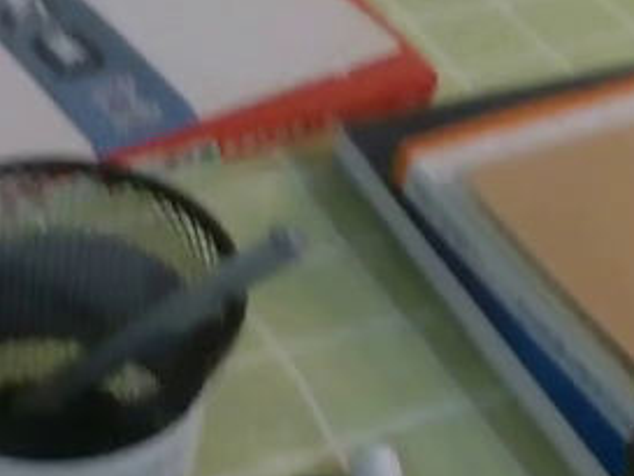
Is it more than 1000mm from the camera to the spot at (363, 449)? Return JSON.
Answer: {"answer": false}
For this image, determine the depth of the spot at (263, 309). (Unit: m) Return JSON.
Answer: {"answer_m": 0.467}
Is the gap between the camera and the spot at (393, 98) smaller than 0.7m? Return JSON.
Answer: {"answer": true}
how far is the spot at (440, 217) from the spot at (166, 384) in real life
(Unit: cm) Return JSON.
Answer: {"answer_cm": 17.9}
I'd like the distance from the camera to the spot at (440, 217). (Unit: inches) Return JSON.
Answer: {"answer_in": 18.8}
